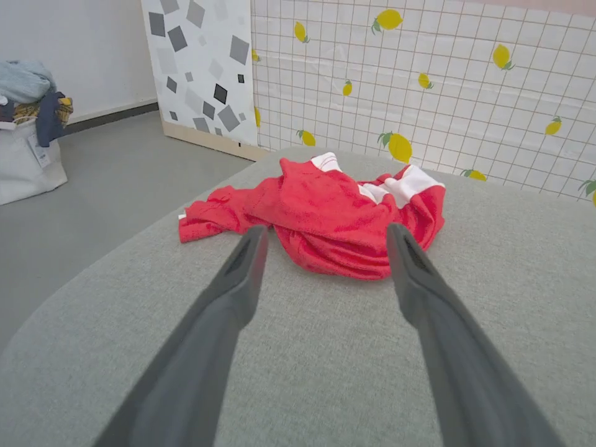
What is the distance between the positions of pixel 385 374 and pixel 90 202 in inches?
46.28

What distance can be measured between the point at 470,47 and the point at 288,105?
59.1cm

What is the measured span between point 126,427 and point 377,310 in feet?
0.711

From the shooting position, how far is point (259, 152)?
1268 millimetres

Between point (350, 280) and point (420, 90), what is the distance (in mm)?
788

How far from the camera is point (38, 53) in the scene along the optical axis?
4.290 ft

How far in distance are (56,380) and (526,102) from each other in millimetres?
1020

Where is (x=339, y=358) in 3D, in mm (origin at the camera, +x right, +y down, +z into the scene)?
(30, 95, 216)

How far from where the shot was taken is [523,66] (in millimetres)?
703

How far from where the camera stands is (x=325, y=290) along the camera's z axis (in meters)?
0.263

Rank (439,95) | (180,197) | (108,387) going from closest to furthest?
(108,387) < (439,95) < (180,197)

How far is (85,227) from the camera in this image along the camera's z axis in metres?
0.957

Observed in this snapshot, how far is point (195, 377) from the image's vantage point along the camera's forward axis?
6.3 cm

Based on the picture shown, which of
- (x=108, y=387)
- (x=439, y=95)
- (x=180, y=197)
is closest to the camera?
(x=108, y=387)

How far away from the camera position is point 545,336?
220mm

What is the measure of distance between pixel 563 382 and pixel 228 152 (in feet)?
4.377

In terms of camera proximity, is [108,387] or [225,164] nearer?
[108,387]

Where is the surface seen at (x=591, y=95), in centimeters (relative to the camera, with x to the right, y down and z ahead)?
(71.3, -31.1, 66.2)

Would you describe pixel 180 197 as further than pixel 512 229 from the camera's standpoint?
Yes

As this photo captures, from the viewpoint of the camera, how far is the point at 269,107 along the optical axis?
1123 millimetres

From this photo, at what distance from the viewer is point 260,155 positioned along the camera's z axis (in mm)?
1274

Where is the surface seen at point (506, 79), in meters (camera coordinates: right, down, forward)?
(0.541, -0.376, 0.733)

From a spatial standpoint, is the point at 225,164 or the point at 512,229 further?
the point at 225,164
